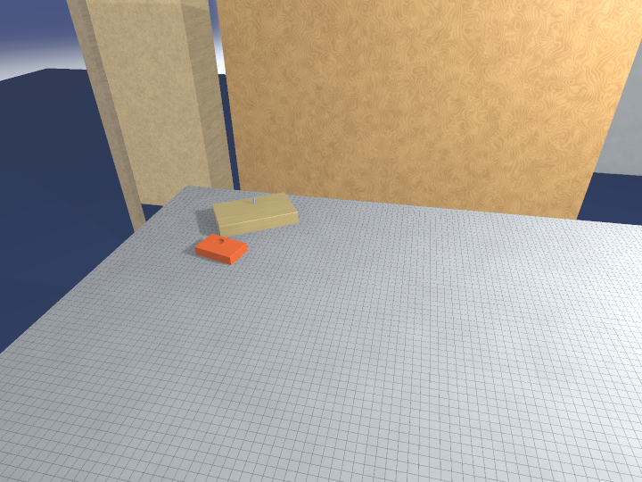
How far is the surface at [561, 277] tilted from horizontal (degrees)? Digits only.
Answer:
0
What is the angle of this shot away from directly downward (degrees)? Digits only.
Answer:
57
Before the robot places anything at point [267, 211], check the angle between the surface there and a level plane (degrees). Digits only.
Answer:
0
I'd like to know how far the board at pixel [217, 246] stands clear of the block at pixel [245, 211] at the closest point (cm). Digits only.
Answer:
1.3
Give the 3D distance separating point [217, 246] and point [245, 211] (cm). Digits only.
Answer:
10.3
